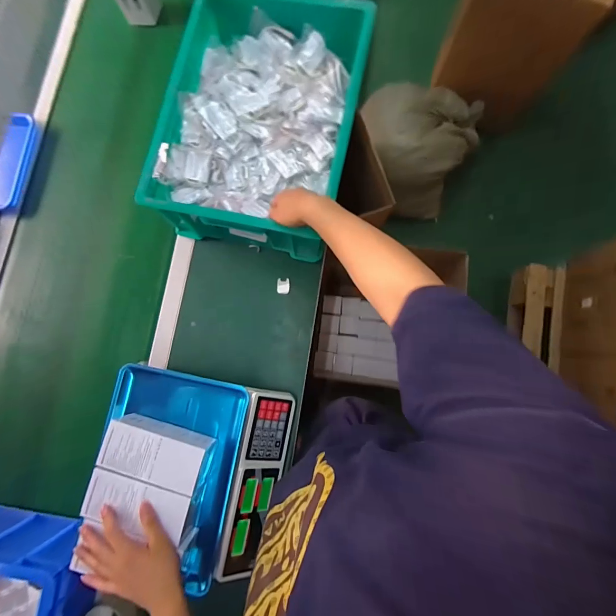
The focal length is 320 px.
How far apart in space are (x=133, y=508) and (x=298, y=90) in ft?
2.65

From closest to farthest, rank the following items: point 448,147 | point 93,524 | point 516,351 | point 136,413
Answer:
1. point 516,351
2. point 93,524
3. point 136,413
4. point 448,147

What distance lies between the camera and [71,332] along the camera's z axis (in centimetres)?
74.6

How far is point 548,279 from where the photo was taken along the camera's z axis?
138.2cm

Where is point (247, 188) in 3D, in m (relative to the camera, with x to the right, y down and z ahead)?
(-0.130, -0.252, 0.671)

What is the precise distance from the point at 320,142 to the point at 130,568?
2.542 feet

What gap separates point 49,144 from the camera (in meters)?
0.79

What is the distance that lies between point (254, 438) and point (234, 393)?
98mm

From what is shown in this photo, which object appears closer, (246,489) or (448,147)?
(246,489)

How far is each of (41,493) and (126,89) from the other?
1.06 metres

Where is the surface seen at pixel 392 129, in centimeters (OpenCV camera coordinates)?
(30.8, -66.8, 123.3)

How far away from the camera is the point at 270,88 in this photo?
0.67 meters

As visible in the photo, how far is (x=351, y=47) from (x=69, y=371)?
0.95m

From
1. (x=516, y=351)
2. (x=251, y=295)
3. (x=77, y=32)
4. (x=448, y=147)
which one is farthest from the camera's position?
(x=448, y=147)

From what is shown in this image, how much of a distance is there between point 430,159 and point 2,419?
1540mm

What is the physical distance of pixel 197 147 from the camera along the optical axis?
2.070ft

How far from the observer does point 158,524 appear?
47.2 cm

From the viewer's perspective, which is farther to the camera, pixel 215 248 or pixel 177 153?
pixel 215 248

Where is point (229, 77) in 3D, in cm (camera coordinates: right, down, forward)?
(-16.8, -48.0, 66.2)

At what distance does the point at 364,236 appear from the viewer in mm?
423

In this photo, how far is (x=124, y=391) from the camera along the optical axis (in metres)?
0.57

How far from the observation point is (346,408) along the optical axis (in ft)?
2.02

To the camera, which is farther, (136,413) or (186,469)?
(136,413)
